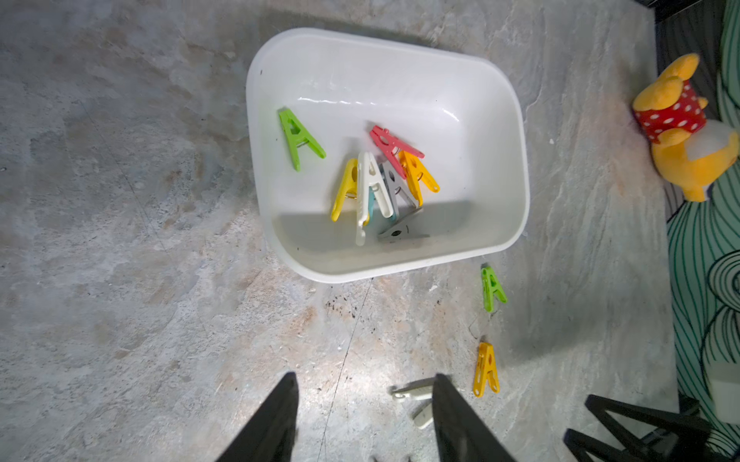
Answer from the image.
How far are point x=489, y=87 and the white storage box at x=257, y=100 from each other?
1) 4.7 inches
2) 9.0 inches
2)
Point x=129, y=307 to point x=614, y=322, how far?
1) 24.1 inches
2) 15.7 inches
1)
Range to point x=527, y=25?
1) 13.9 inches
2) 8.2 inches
1)
